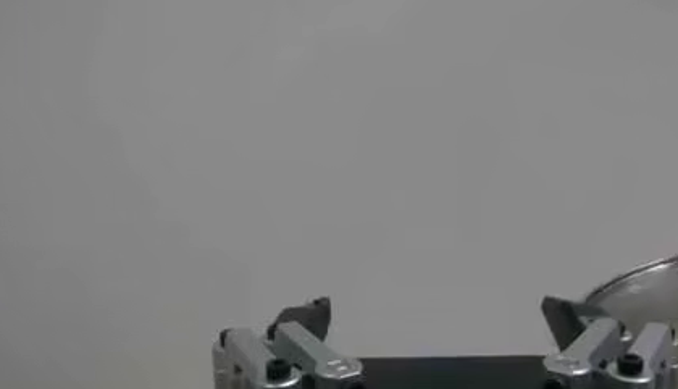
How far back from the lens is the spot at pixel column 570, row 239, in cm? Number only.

59.5

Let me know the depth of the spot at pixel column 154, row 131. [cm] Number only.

59.7

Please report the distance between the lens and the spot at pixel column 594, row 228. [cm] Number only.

59.1

